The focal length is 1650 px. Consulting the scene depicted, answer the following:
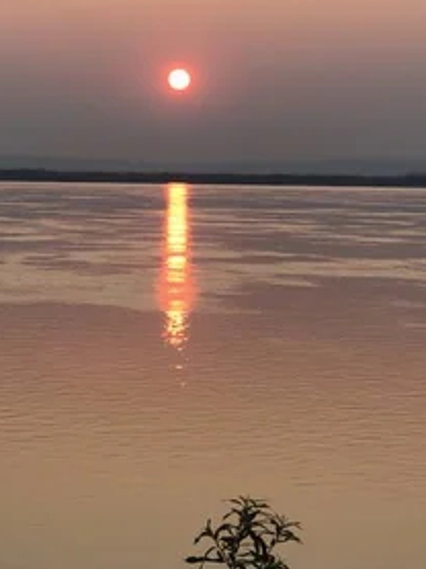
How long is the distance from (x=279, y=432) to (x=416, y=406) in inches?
169

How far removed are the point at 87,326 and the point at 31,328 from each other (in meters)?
1.82

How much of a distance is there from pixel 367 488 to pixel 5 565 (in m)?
6.06

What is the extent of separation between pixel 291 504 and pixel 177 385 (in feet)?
39.4

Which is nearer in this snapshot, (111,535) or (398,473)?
(111,535)

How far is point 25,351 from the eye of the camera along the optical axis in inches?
1449

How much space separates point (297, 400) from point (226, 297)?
25.6 m

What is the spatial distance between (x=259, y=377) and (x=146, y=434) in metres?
8.03

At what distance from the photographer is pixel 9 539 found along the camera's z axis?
59.6 feet

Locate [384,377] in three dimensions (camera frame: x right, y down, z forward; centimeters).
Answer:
(344, 187, 3352)

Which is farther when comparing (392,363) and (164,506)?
(392,363)

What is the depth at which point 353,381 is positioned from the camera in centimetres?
3266

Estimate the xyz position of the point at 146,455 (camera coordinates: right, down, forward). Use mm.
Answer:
(-949, 2432, 23631)

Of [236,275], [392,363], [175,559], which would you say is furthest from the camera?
[236,275]

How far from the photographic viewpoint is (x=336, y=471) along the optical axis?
885 inches

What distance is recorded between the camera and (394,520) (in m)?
19.5

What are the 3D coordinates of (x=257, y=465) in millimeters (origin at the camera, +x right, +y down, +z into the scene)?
(599, 2475, 22742)

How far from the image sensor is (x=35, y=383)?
31577 millimetres

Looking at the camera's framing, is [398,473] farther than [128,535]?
Yes

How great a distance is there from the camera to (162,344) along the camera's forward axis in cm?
3943

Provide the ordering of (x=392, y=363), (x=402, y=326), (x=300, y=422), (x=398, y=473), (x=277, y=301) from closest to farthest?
(x=398, y=473), (x=300, y=422), (x=392, y=363), (x=402, y=326), (x=277, y=301)

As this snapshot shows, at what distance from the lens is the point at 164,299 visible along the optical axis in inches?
2109

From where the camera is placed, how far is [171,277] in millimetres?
65699
